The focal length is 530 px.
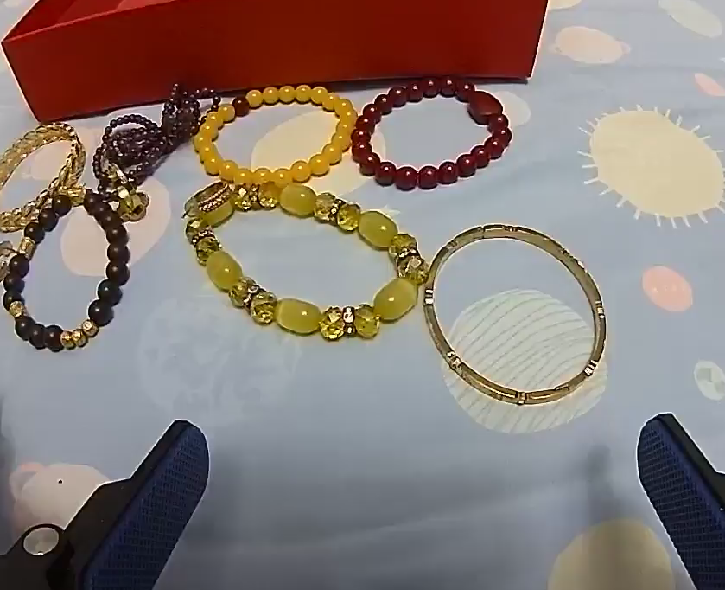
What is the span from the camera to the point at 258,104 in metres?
0.215

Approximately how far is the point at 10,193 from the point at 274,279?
0.142 metres

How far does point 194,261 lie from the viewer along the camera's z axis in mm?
173

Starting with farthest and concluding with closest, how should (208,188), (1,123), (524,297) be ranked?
(1,123) → (208,188) → (524,297)

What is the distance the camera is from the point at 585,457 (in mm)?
130

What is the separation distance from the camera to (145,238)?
0.590 ft

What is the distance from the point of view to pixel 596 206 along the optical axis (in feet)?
0.578

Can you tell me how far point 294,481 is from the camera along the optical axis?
134mm

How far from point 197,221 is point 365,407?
85 mm

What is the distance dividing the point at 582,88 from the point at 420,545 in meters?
0.197

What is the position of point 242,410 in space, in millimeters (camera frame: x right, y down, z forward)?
(-34, 32, 145)

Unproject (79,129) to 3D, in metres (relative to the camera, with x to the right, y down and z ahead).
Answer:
(-0.135, -0.075, 0.218)

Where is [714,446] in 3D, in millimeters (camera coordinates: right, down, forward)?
(100, 45, 126)

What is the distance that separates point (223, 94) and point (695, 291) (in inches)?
8.04

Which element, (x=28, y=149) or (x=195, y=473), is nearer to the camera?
(x=195, y=473)

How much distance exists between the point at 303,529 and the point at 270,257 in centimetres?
8.6

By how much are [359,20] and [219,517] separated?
0.177m

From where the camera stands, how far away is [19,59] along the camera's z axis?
0.187 m

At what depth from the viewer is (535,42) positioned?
19.5 centimetres

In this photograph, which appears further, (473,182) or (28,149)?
(28,149)

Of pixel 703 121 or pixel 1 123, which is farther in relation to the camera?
pixel 1 123

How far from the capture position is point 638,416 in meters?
0.134

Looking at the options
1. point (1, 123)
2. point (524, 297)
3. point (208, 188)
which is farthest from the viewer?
point (1, 123)
